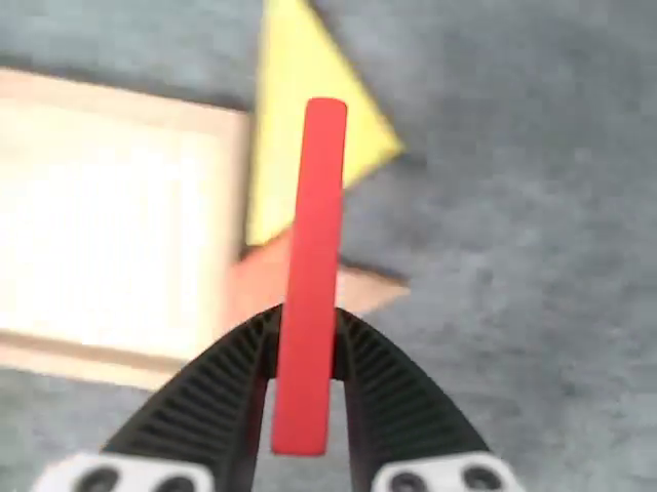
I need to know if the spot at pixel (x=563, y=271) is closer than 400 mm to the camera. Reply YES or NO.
YES.
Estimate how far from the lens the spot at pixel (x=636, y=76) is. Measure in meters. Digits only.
0.165
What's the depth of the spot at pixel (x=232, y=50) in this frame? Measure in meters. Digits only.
0.162
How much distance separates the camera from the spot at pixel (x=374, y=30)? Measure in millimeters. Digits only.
160
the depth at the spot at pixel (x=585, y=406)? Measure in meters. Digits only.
0.209
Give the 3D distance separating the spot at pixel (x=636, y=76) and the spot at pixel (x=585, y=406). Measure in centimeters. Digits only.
14.0
